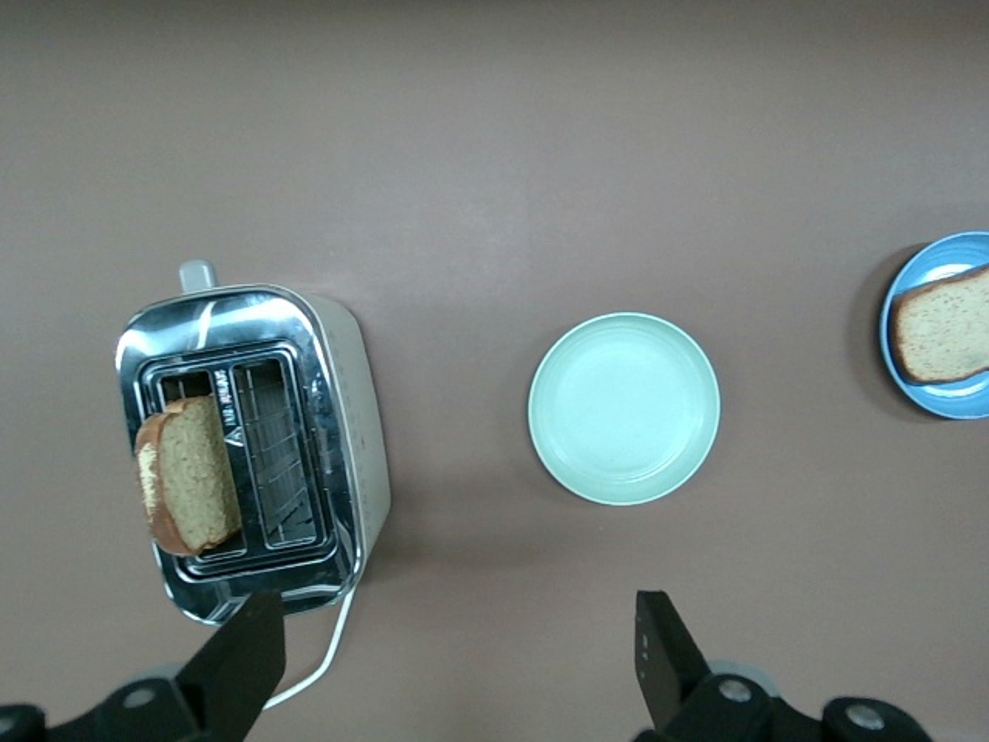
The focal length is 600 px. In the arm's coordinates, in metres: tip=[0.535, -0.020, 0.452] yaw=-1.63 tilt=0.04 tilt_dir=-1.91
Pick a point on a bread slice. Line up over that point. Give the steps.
Bread slice: pixel (180, 449)
Spot straight below the gripper: (471, 393)
Offset right in the image ≈ -0.199 m
Offset up in the image ≈ -0.007 m
Image right, in the arm's axes = (cos(yaw), sin(yaw)) = (cos(-1.63), sin(-1.63)) = (-0.059, -0.998)
Image up, in the arm's axes = (-sin(yaw), cos(yaw)) = (0.998, -0.059)
Move = offset right * image right + offset up * image up = -0.199 * (-0.059, -0.998) + (-0.007) * (0.998, -0.059) = (0.005, 0.199) m
New position = tip + move = (0.535, -0.020) + (0.005, 0.199) = (0.540, 0.179) m
Length of the move = sqrt(0.005^2 + 0.199^2) = 0.199 m
Already lined up (within 0.02 m)? 0.199 >= 0.02, so no
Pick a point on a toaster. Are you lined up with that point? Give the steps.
Toaster: pixel (280, 359)
Spot straight below the gripper: (471, 393)
Offset right in the image ≈ -0.134 m
Offset up in the image ≈ 0.051 m
Image right, in the arm's axes = (cos(yaw), sin(yaw)) = (cos(-1.63), sin(-1.63)) = (-0.059, -0.998)
Image up, in the arm's axes = (-sin(yaw), cos(yaw)) = (0.998, -0.059)
Move = offset right * image right + offset up * image up = -0.134 * (-0.059, -0.998) + 0.051 * (0.998, -0.059) = (0.059, 0.131) m
New position = tip + move = (0.535, -0.020) + (0.059, 0.131) = (0.594, 0.111) m
Length of the move = sqrt(0.059^2 + 0.131^2) = 0.144 m
Lined up (within 0.02 m)? 0.144 >= 0.02, so no
